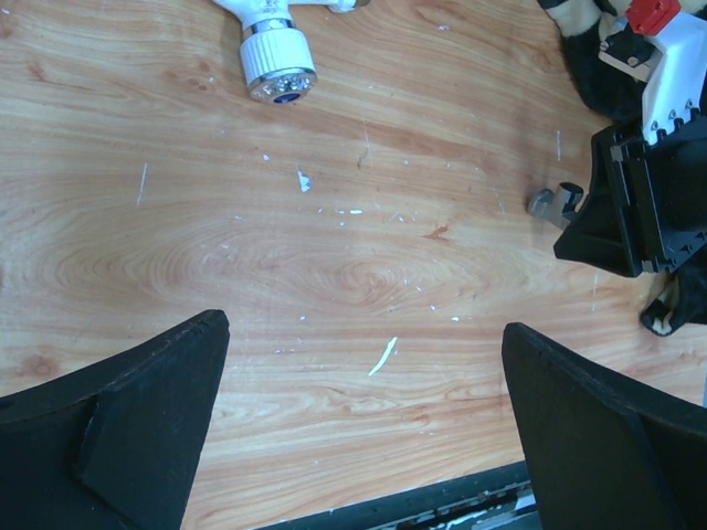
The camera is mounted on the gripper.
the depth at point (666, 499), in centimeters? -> 6.7 centimeters
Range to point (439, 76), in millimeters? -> 346 millimeters
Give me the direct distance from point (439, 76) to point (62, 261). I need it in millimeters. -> 270 millimeters
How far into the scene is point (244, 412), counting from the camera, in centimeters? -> 29.6 centimeters
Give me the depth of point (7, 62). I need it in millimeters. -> 220 millimeters
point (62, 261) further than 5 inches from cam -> yep
